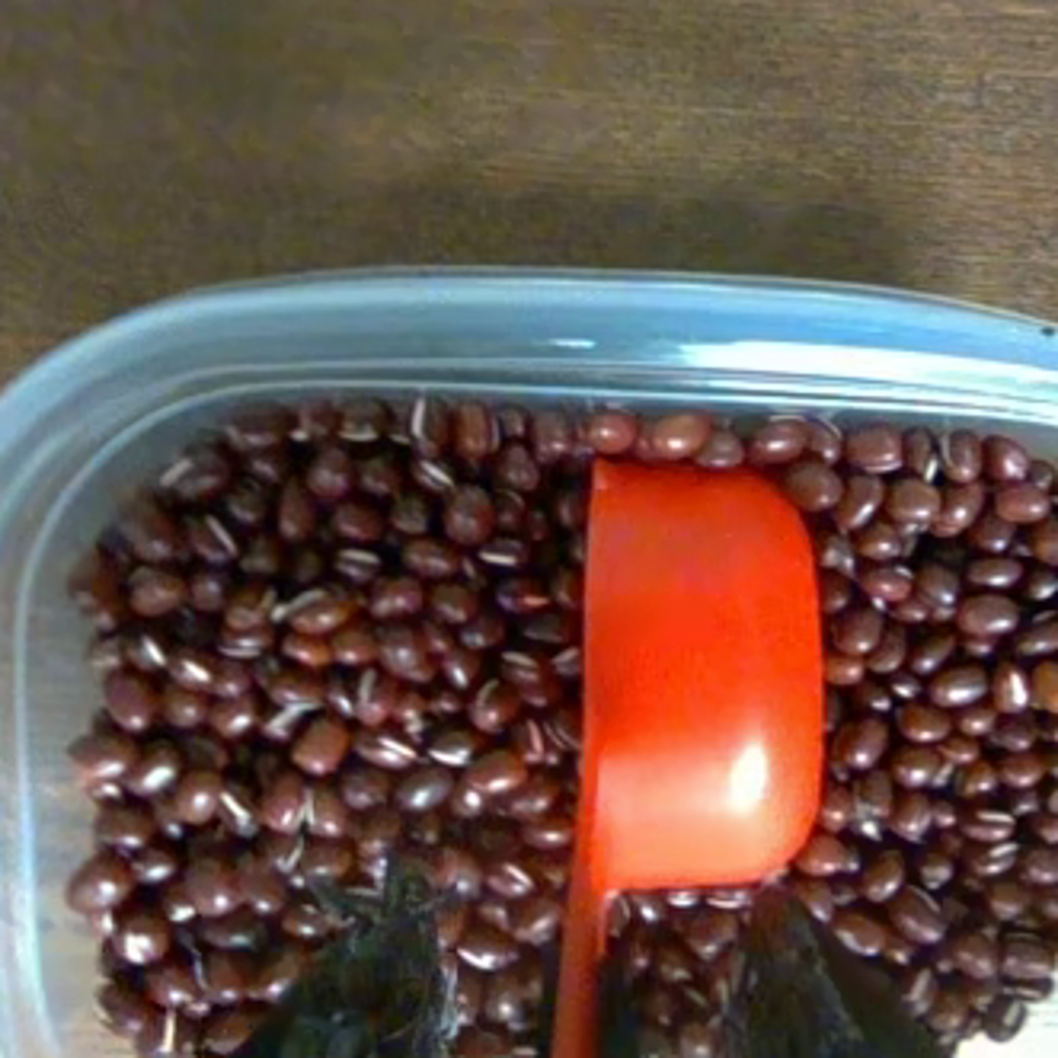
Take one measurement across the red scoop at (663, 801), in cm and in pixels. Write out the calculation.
Real size ≈ 2.9 cm
Edge pixels: (579, 795), (815, 813)
Apparent size = √((815 − 579)² + (813 − 795)²) = 237 px
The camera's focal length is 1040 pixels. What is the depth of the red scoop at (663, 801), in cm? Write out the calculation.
Distance = focal length × real size / apparent size = 1040 × 2.9 / 237 = 12.7 cm
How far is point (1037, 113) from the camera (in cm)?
18.3
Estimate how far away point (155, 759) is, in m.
0.126
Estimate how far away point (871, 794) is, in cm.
14.1
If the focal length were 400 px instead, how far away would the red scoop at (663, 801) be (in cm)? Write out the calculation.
Distance = focal length × real size / apparent size = 400 × 2.9 / 237 = 4.9 cm
